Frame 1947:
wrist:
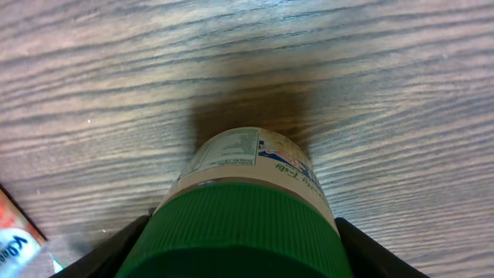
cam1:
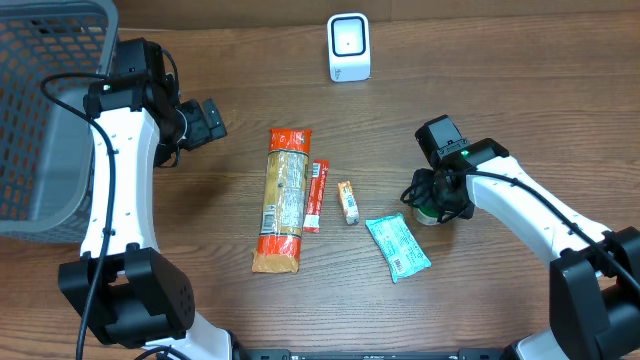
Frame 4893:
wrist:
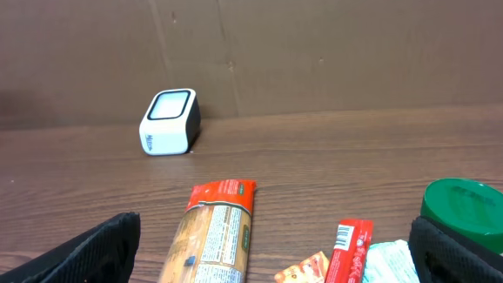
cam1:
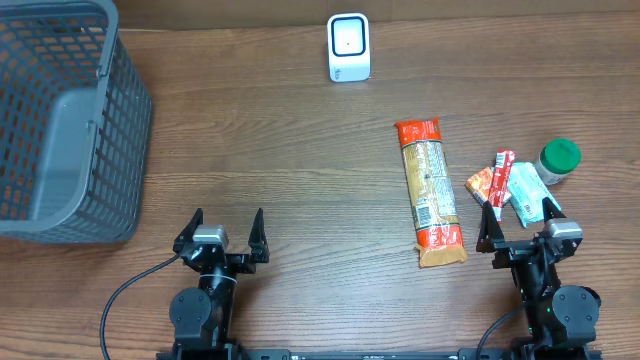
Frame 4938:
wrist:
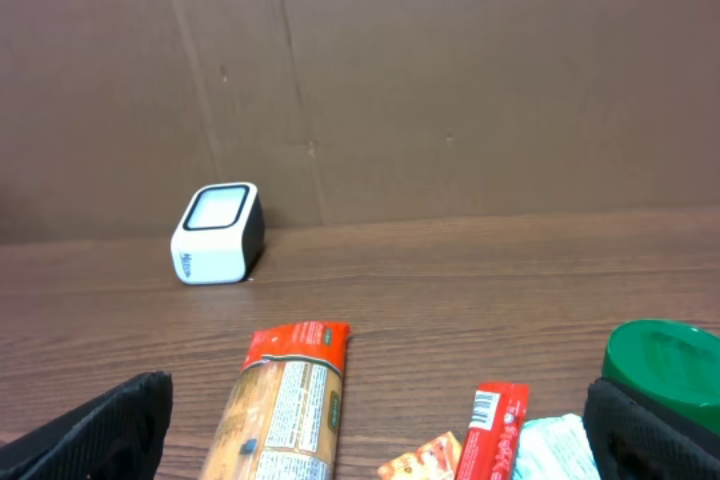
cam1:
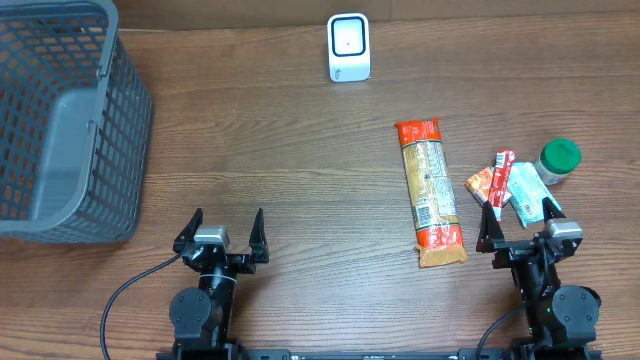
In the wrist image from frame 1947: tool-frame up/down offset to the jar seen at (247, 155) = 1.0 inches up
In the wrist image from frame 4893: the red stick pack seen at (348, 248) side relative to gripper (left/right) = right
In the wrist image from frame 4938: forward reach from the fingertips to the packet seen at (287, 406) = 5.8 inches
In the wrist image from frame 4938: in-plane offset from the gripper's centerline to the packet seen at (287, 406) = 2.5 inches left, 6.0 inches down
